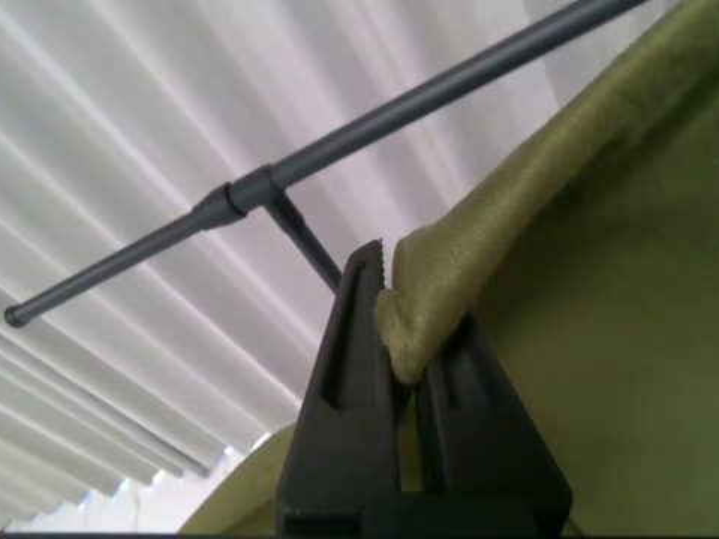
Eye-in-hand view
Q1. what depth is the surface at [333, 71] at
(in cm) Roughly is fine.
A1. 93 cm

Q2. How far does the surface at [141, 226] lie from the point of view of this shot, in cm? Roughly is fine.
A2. 114 cm

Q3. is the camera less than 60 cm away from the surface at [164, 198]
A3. No

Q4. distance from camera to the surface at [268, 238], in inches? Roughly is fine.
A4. 47 in

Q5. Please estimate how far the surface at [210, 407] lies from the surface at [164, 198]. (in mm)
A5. 824 mm

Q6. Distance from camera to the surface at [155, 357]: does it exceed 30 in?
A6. Yes

